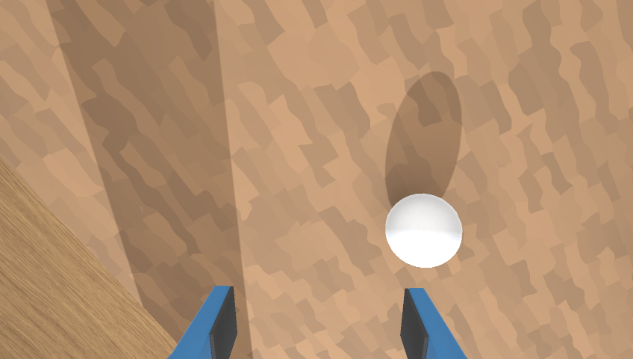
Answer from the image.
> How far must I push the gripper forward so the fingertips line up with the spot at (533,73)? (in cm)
Still 10.4 centimeters.
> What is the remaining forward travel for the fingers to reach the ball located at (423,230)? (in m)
That'd be 0.063 meters.
